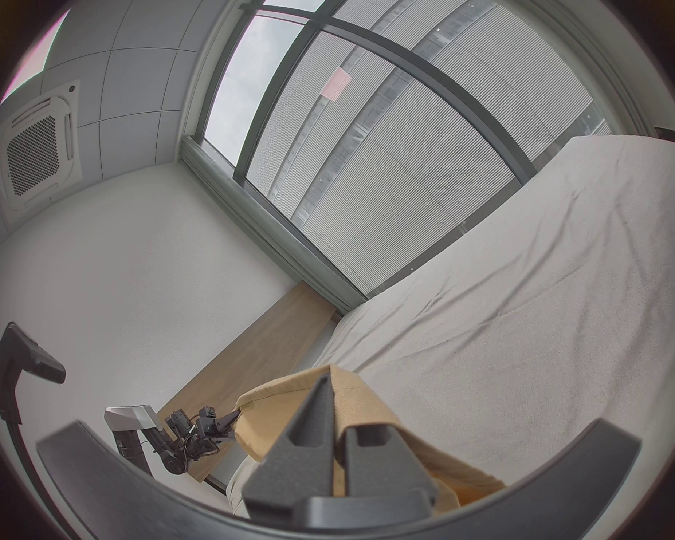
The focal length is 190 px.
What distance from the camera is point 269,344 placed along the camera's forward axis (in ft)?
3.726

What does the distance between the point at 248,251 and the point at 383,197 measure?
46.49 inches

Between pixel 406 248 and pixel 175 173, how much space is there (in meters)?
2.357

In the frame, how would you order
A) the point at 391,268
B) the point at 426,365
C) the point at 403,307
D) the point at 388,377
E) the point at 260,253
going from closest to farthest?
the point at 426,365, the point at 388,377, the point at 403,307, the point at 391,268, the point at 260,253

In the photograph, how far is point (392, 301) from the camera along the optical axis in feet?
3.348

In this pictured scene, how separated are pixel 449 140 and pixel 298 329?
1.539 metres

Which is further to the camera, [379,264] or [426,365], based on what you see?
[379,264]

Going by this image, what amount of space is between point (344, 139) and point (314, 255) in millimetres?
855

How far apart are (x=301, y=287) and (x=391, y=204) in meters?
0.956

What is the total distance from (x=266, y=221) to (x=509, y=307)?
153.6 centimetres

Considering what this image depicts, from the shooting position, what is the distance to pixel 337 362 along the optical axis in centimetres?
90.2

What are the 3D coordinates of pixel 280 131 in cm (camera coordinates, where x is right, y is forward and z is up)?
(-43.9, 123.6, 107.5)

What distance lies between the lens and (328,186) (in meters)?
1.290

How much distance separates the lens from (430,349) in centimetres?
48.2

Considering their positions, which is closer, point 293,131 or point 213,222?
point 293,131

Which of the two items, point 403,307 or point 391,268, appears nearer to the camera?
point 403,307

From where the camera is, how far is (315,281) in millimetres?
1516

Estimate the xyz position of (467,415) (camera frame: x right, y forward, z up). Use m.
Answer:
(0.240, 0.246, -0.266)

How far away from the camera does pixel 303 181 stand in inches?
53.60

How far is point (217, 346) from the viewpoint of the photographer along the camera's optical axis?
3.254 ft

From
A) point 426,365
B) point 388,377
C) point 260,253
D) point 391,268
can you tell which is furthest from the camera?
point 260,253

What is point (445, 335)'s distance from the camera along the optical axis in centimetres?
47.6

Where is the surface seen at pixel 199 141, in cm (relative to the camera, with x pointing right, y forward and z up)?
(-151.5, 153.8, 142.3)
